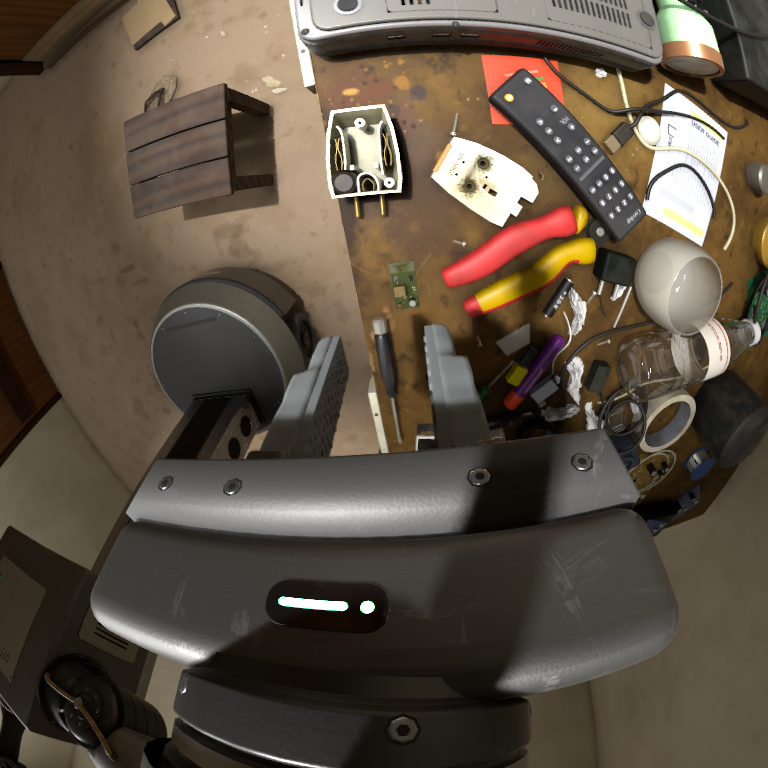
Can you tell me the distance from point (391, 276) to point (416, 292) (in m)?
0.025

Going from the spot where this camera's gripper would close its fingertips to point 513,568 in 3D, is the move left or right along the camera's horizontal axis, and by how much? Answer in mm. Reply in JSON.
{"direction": "right", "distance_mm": 18}

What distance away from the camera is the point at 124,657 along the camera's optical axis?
26.4 centimetres

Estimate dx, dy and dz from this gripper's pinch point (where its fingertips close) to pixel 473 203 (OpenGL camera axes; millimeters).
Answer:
(65, 117, -66)

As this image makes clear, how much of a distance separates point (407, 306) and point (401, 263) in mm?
38

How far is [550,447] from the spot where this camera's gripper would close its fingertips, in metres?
0.101

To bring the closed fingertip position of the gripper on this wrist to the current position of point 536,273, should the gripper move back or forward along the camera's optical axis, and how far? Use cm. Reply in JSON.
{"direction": "forward", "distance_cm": 8.7}

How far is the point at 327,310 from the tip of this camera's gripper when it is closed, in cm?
94.7

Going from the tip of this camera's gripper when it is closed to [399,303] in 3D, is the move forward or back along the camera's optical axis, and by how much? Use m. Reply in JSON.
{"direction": "forward", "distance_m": 0.124}

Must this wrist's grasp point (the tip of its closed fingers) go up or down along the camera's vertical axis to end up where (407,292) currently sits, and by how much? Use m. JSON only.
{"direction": "up", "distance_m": 0.060}

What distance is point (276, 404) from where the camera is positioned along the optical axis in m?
0.960

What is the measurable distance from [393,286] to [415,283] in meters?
0.018

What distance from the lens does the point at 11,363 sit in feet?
3.331

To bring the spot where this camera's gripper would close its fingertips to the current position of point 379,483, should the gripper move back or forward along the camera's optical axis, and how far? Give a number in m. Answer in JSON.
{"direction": "back", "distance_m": 0.091}

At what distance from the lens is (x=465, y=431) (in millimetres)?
86

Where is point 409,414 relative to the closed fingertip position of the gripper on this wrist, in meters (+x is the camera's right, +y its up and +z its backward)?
(0.026, -0.047, -0.197)

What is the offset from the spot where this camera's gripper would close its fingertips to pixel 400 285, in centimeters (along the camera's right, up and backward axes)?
(1.3, 6.4, -11.3)

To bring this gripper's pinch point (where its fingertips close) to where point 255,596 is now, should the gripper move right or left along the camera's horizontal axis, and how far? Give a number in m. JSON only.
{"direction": "left", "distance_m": 0.021}

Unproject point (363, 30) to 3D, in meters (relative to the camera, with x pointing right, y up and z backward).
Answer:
(-0.013, 0.222, -0.127)

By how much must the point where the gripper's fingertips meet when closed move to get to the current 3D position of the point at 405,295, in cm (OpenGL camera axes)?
(1.7, 5.6, -11.5)
